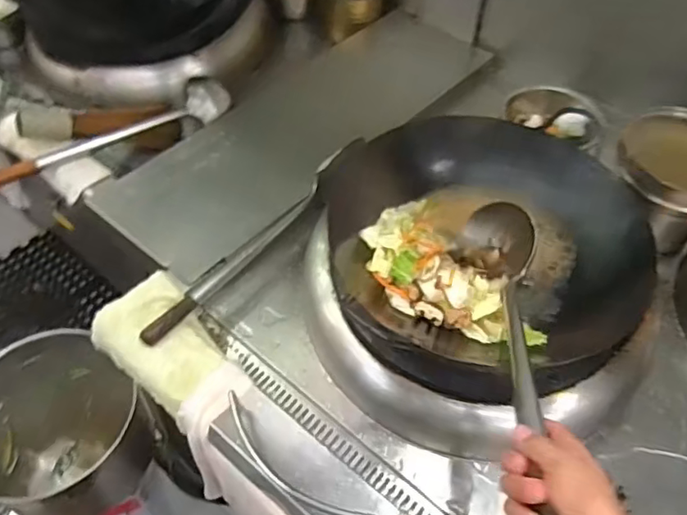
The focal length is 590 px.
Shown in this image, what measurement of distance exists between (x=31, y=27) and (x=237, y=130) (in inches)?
18.78

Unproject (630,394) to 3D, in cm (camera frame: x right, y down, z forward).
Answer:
(40.9, 19.6, 84.0)

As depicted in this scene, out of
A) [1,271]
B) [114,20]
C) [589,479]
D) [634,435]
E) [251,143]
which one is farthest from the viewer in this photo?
[1,271]

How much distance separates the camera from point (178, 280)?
2.976 ft

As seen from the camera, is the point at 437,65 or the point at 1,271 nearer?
the point at 437,65

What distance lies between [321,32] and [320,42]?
2.5cm

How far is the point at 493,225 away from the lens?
860 mm

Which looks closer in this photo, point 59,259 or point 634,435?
point 634,435

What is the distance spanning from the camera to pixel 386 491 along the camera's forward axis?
2.588ft

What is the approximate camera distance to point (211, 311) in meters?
0.944

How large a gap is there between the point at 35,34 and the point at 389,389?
1.049 m

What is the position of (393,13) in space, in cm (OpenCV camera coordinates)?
(11.3, -54.8, 133.4)

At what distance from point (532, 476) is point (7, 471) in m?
0.919

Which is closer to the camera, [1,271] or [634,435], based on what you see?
[634,435]

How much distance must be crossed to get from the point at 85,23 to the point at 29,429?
33.42 inches

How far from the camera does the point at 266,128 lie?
1472 mm

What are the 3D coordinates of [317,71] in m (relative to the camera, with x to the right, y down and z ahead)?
(-0.062, -0.443, 1.416)

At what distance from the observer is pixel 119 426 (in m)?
1.053

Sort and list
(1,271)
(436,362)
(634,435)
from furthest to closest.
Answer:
(1,271) → (634,435) → (436,362)

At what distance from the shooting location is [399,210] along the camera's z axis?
2.955ft

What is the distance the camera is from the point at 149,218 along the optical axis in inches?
40.29

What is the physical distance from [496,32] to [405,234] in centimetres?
78.3

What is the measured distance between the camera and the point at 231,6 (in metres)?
1.259
